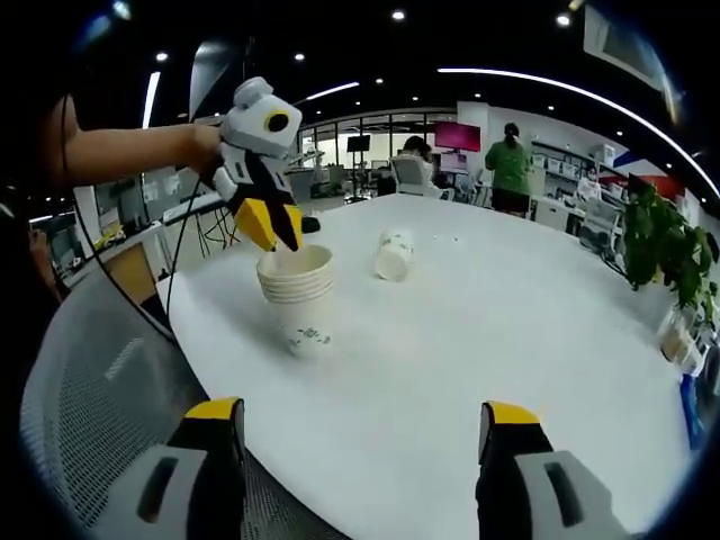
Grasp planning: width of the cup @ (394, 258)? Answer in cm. 6.1 centimetres
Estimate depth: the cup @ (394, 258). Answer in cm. 36.8 centimetres
